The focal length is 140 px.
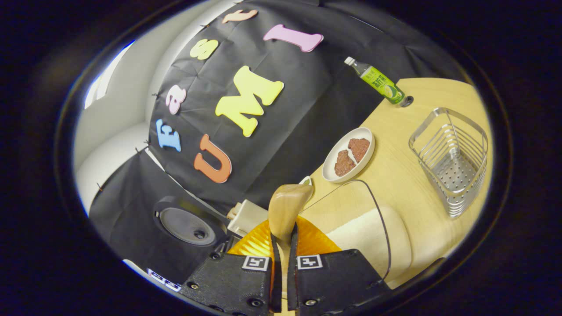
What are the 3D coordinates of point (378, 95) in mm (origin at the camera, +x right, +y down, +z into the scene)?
(440, -338, 465)

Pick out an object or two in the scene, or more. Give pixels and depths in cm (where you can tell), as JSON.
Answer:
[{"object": "green bottle", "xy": [378, 81], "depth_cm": 25.3}, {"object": "metal wire chopstick holder", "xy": [452, 160]}, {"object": "wooden spoon", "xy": [288, 206], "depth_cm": 9.6}, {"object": "white toaster", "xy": [247, 217], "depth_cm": 55.2}]

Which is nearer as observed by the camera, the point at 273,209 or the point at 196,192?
the point at 273,209

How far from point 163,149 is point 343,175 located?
50.50 inches

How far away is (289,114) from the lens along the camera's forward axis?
612 mm

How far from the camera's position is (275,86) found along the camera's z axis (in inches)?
22.48

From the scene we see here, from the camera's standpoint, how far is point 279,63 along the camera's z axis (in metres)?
0.509

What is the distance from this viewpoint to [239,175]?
81.2 centimetres

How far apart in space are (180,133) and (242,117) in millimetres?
524

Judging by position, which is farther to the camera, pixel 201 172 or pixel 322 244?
pixel 201 172

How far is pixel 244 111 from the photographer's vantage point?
2.162 feet

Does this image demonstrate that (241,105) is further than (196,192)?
No

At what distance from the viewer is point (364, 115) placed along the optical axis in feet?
1.737

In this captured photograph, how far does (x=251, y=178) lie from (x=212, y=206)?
1.596 feet

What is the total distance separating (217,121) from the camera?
0.719 m

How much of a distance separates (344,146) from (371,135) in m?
0.144

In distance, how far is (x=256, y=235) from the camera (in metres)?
0.096

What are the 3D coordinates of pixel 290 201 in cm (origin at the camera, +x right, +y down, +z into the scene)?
(0.6, 3.2, 9.6)
